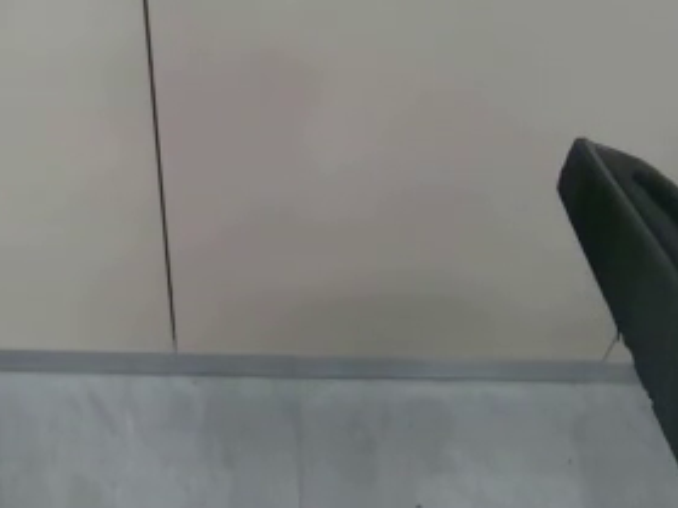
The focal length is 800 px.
Say which is nearer to the lens: pixel <339, 358> or the cupboard doors located at <419, 74>. Use a full sentence.
Comparing pixel <339, 358> and the cupboard doors located at <419, 74>, the smaller distance from the camera belongs to the cupboard doors located at <419, 74>.

Ranking pixel <171, 64> and pixel <487, 151> by distance from the camera, which comes out farther? Use a full sentence.
Of pixel <171, 64> and pixel <487, 151>, the one with the larger depth is pixel <487, 151>.

Range to pixel <134, 363>? Tell me briefly.
From the lens, pixel <134, 363> is about 79.8 cm away.

What depth does the camera see pixel <164, 40> at? Tell me briefly.
The z-distance from the camera to pixel <164, 40> is 48.4 cm.

